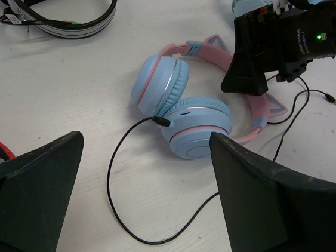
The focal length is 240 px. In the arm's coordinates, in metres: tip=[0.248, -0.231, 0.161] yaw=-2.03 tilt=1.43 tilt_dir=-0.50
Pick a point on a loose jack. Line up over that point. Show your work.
Loose jack: pixel (331, 101)
Spot straight below the gripper: (115, 188)
Error right in the picture ≈ 0.377 m
Error up in the picture ≈ 0.172 m
Picture right, in the arm's axes = (cos(yaw), sin(yaw)) = (cos(-2.03), sin(-2.03)) = (-0.443, -0.896)
Picture up, in the arm's axes = (-sin(yaw), cos(yaw)) = (0.896, -0.443)
Move = error right * picture right + error up * picture up = 0.377 * (-0.443, -0.896) + 0.172 * (0.896, -0.443) = (-0.013, -0.414) m
Target = tip + move = (0.248, -0.231) + (-0.013, -0.414) = (0.235, -0.645) m
Length of the move = sqrt((-0.013)^2 + (-0.414)^2) = 0.414 m
Lined up to begin with (within 0.02 m)? 0.414 >= 0.02, so no
